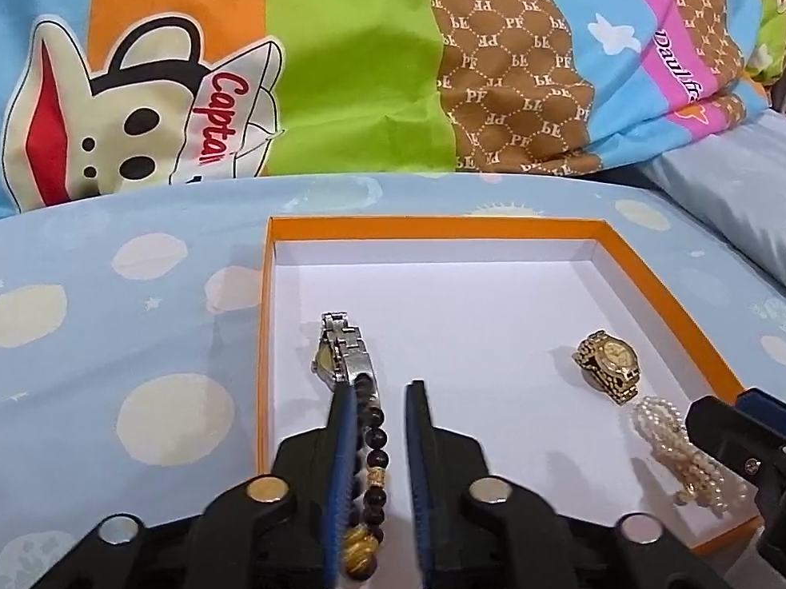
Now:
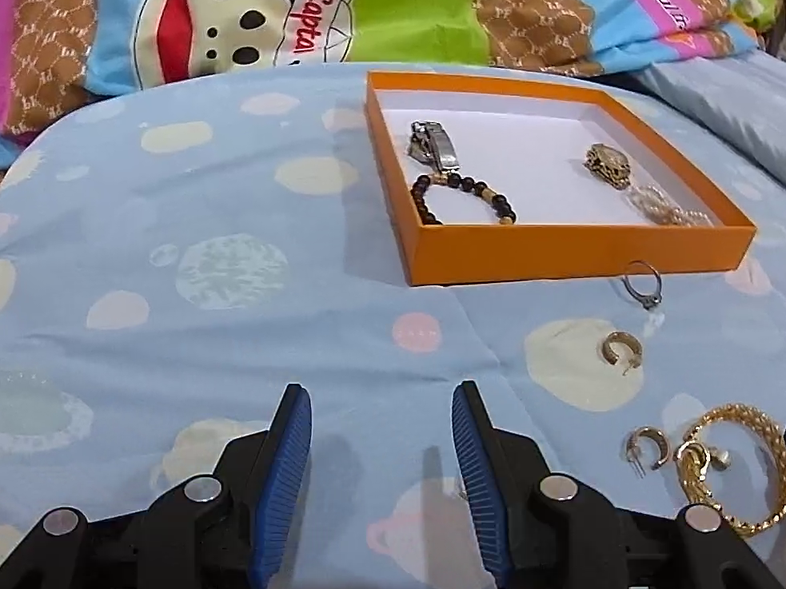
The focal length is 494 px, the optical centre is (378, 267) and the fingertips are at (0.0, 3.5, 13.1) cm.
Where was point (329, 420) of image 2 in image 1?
out of view
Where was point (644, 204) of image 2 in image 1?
[652, 427]
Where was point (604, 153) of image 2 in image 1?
[604, 349]
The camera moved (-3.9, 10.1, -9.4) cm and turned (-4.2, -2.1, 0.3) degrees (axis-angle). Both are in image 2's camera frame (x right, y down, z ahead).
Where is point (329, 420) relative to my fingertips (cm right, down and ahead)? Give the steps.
Same point in image 1: out of view, so can't triangulate
Estimated depth ≈ 16.1 cm
Right of the camera ≈ -1.7 cm
Down from the camera ≈ 5.2 cm
Offset = (right, down, depth) − fingertips = (-1.7, 5.2, 16.1) − (0.0, 3.5, 13.1) = (-1.7, 1.7, 3.0) cm
Would the fingertips close on that exact spot? no
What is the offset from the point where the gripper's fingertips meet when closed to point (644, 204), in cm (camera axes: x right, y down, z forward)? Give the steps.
Same point in image 1: (652, 427)
Lens distortion: too large to triangulate
Estimated depth ≈ 28.0 cm
Right of the camera ≈ 17.0 cm
Down from the camera ≈ -4.0 cm
Offset = (right, down, depth) − fingertips = (17.0, -4.0, 28.0) − (0.0, 3.5, 13.1) = (17.0, -7.5, 14.9) cm
Would the fingertips close on that exact spot? no
